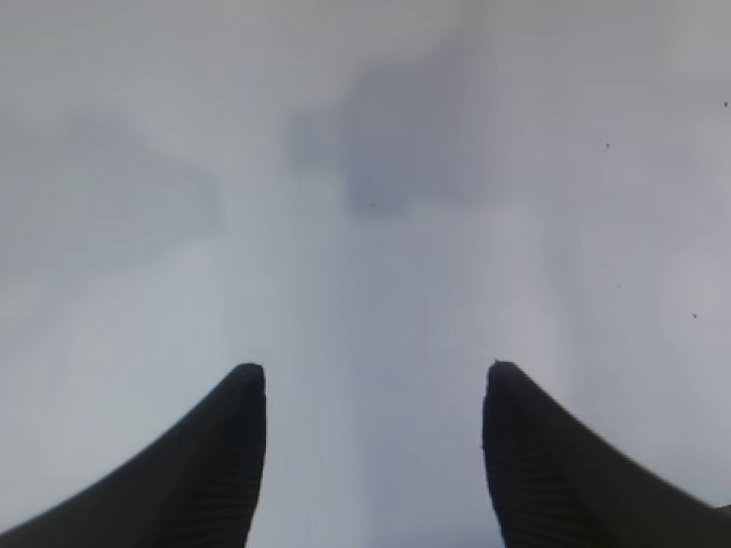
the point at (168,452) compared to the point at (200,352), nearer: the point at (168,452)
the point at (618,468) range from camera: 7.8 cm
depth to the point at (18,314): 23.1 cm
distance the point at (200,352) to the point at (18,314): 7.3 cm
lens-to-point at (58,475) distance: 24.0 cm
the point at (347,169) range from camera: 24.5 cm
camera range to the point at (496,285): 26.2 cm
the point at (496,285) distance from the point at (58,475): 20.8 cm
